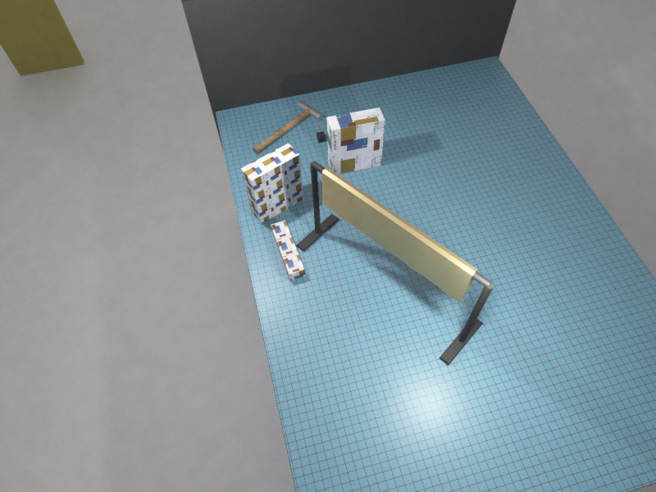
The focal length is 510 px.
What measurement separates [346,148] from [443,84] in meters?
0.59

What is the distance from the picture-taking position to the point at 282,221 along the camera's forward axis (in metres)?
1.56

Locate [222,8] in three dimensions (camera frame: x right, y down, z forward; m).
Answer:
(-0.326, -0.736, 1.573)

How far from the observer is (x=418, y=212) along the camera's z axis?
1.61m

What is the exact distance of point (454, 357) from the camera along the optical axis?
1.34 meters

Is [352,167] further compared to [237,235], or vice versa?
[237,235]

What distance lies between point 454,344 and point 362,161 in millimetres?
673

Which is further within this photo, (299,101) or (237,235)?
(237,235)

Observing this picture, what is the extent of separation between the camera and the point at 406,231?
3.898 feet

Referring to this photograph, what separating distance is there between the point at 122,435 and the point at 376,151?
1375mm

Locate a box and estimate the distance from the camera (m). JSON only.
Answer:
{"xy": [274, 183], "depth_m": 1.499}

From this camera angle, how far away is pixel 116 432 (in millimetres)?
1873

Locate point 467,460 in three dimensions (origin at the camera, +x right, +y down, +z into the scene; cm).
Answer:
(33.4, 51.3, 121.4)

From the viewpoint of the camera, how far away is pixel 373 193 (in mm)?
1660

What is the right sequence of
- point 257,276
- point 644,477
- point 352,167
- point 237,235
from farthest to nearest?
point 237,235 → point 352,167 → point 257,276 → point 644,477

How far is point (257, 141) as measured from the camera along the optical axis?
1801 millimetres

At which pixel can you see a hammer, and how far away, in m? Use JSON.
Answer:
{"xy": [289, 125], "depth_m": 1.808}

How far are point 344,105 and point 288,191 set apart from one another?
0.51m

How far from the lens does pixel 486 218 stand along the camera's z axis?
159.7 centimetres
